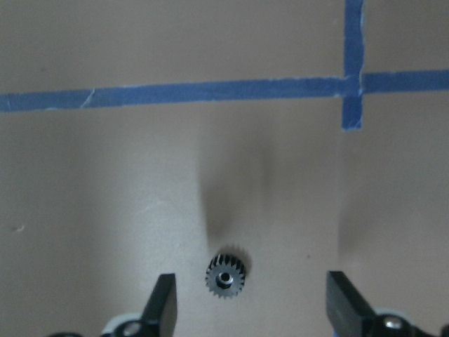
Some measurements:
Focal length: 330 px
Is the small dark bearing gear inside 0.5 in of the manipulator's finger tips? Yes or no?
no
